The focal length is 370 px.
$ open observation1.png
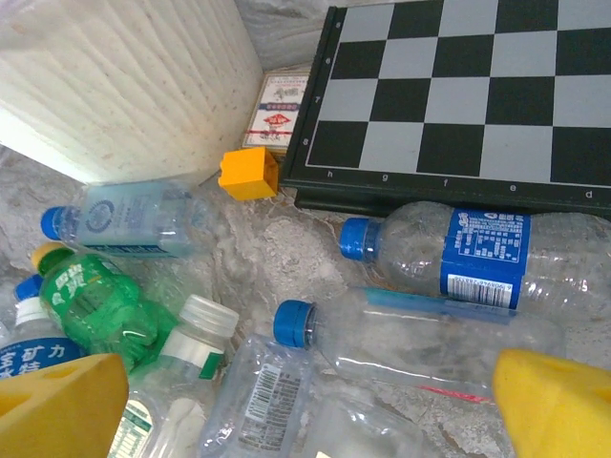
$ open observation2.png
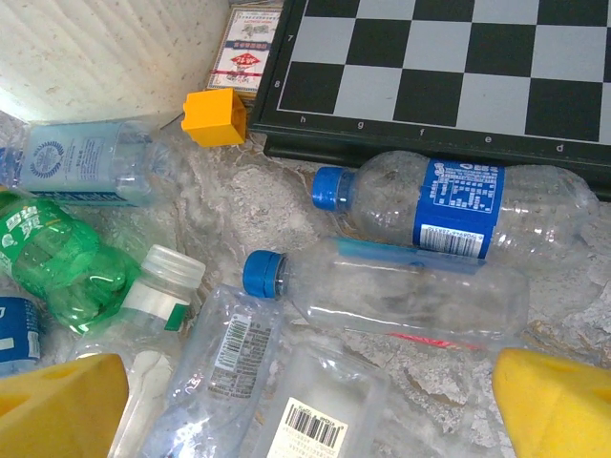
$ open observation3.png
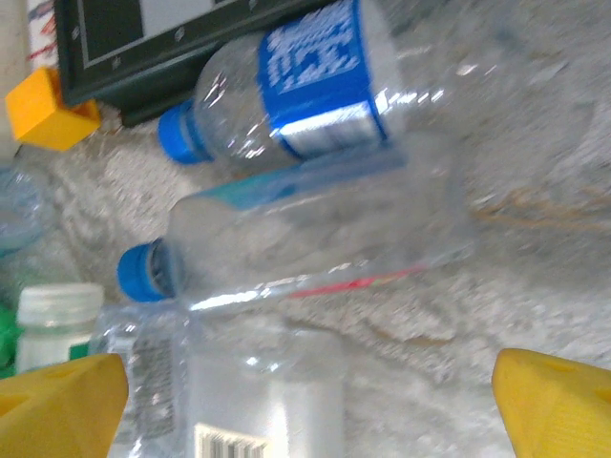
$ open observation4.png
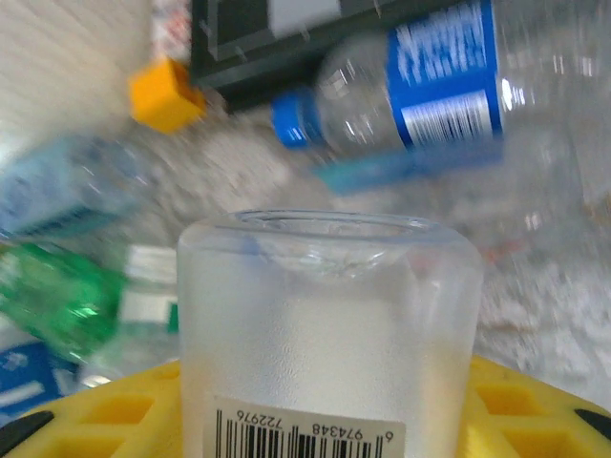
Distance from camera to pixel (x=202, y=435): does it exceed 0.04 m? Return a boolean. True
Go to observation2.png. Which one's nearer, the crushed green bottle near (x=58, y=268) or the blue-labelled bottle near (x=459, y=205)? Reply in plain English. Should be the blue-labelled bottle.
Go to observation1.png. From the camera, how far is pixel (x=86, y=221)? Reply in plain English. I'd say 0.301 m.
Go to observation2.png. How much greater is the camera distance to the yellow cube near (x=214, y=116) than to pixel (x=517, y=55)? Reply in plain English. The yellow cube near (x=214, y=116) sits 0.044 m further back.
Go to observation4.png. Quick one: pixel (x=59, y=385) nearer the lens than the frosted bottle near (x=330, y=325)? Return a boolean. False
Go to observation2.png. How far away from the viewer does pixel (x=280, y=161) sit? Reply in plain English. 0.296 m.
